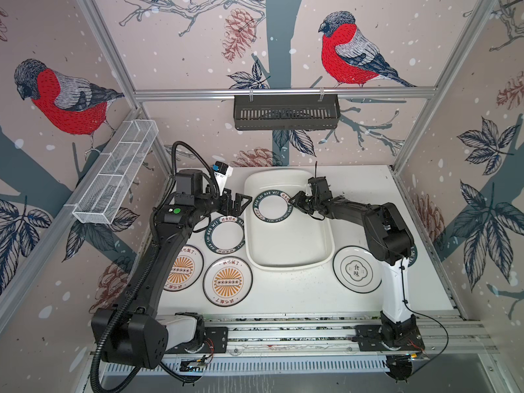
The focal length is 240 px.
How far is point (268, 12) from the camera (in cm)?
78.1
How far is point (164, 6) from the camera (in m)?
0.748
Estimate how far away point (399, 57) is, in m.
0.869
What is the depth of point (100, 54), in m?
0.804
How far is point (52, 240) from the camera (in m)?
0.580
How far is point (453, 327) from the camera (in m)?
0.780
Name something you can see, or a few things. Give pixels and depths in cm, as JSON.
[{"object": "white wire mesh basket", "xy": [102, 200], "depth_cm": 71.8}]
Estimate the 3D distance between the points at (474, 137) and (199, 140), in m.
1.058
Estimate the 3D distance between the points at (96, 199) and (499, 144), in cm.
118.7
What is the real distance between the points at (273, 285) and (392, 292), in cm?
40.1
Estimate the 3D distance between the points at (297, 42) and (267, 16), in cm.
13.0
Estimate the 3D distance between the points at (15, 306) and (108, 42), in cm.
79.0
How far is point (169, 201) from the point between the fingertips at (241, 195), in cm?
23.8
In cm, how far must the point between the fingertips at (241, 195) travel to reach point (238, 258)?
28.8
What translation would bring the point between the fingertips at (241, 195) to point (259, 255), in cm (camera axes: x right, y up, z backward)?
5.0, -24.1, -15.7
